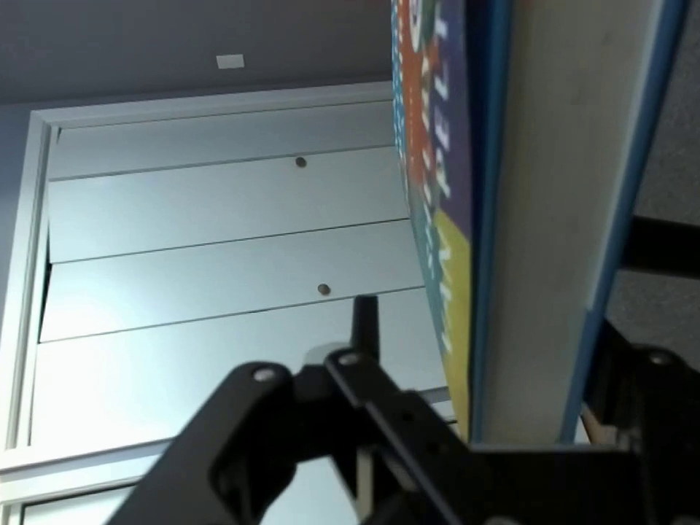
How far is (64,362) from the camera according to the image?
6.649ft

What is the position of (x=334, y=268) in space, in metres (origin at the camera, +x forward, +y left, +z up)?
(2.299, 0.066, -0.027)

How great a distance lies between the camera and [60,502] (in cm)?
184.4

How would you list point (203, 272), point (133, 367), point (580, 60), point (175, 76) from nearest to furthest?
1. point (580, 60)
2. point (133, 367)
3. point (203, 272)
4. point (175, 76)

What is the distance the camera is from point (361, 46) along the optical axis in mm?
2639

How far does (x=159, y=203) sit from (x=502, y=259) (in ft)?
8.04

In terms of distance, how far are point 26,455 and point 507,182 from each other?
2.18 meters

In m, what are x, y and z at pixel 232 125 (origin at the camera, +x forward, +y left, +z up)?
(2.651, 0.577, 0.672)

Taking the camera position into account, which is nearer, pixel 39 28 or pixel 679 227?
pixel 679 227

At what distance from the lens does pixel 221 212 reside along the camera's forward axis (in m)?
2.40

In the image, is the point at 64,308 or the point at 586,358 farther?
the point at 64,308

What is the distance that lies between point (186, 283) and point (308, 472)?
2.996 feet

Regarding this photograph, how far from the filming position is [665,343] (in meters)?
0.88

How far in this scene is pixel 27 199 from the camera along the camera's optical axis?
2.31 m

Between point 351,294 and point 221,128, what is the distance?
108.0 cm

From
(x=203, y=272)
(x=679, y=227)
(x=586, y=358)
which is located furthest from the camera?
(x=203, y=272)

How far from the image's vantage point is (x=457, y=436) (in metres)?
0.09

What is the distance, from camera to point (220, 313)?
7.097 ft

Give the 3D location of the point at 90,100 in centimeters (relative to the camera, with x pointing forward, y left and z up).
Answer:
(261.9, 124.3, 78.0)

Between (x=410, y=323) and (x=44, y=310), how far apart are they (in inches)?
56.25

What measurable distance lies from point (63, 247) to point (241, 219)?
0.73 meters

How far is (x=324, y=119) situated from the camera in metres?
2.73
